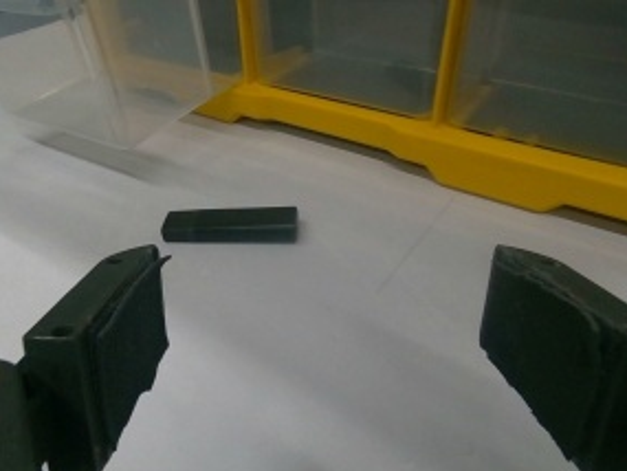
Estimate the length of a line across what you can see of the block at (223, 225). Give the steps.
Actual size ≈ 6.1 cm
Endpoints: (163, 225), (298, 225)
Size in the image = 298 − 163 = 135 px
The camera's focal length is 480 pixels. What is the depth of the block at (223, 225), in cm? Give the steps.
Depth = focal length × actual size / size in the image = 480 × 6.1 / 135 = 21.7 cm
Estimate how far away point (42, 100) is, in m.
0.254
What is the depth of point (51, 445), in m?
0.071
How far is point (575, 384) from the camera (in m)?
0.076
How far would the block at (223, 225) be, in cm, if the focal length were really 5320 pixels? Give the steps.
Depth = focal length × actual size / size in the image = 5320 × 6.1 / 135 = 240.4 cm
